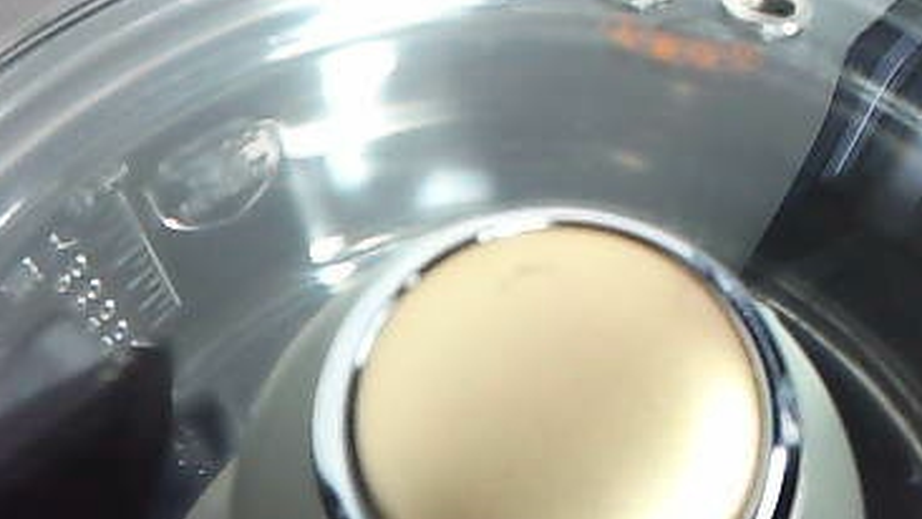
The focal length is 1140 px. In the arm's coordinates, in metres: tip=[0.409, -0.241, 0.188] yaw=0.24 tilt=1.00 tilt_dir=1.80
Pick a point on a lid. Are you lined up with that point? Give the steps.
Lid: at (331, 84)
Spot straight below the gripper: (559, 368)
Gap right in the image ~ -0.043 m
Gap up in the image ~ 0.082 m
Image right, in the arm's axes = (cos(yaw), sin(yaw)) = (cos(0.24), sin(0.24)) = (0.971, 0.238)
Image up, in the arm's axes = (-sin(yaw), cos(yaw)) = (-0.238, 0.971)
Move = gap right * image right + gap up * image up = -0.043 * (0.971, 0.238) + 0.082 * (-0.238, 0.971) = (-0.061, 0.069) m
Target = tip + move = (0.409, -0.241) + (-0.061, 0.069) = (0.348, -0.172) m
Length of the move = sqrt((-0.061)**2 + 0.069**2) = 0.092 m
Lined up (within 0.02 m)? 0.092 >= 0.02, so no
